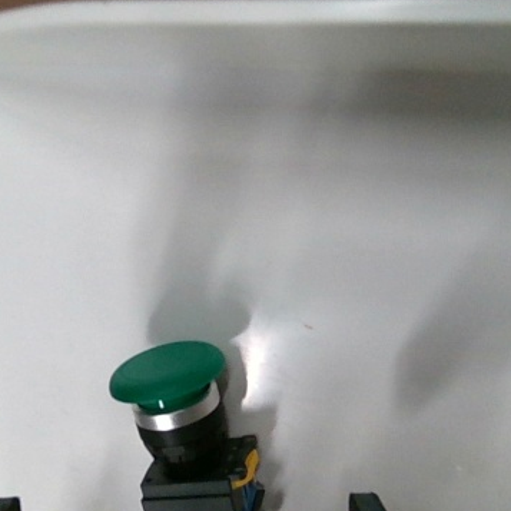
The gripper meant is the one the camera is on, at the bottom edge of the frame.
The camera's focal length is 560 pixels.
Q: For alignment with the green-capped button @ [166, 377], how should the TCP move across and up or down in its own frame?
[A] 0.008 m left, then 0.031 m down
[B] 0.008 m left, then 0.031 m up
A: B
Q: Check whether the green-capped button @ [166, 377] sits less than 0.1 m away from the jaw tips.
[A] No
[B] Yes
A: B
